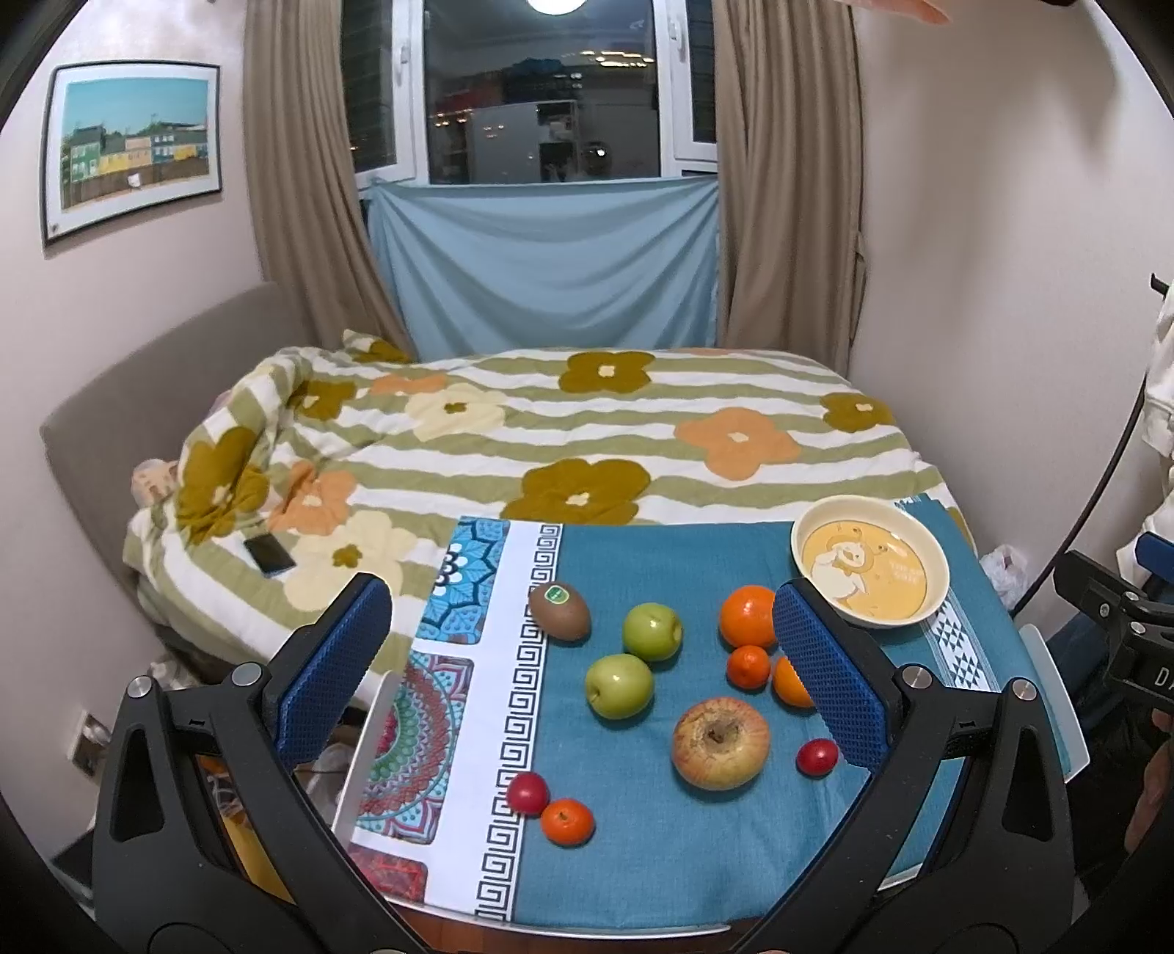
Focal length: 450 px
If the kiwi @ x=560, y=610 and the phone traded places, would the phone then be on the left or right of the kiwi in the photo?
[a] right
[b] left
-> [a] right
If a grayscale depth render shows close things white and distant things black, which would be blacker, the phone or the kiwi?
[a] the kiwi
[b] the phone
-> [b] the phone
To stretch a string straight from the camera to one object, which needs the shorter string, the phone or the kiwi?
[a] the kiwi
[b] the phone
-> [a] the kiwi
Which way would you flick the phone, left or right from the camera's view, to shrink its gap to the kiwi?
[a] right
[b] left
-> [a] right
